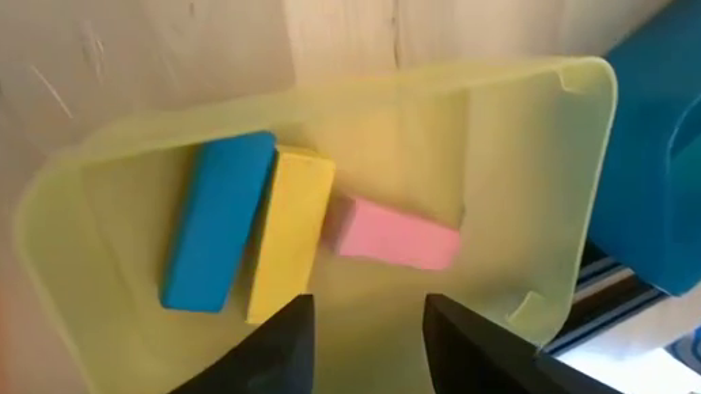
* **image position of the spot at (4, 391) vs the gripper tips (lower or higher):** lower
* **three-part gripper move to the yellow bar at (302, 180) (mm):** left by 22, up by 18, forward by 70
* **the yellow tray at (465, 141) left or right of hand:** right
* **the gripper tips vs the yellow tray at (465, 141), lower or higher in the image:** lower
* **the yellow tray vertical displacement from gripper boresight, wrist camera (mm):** up by 25
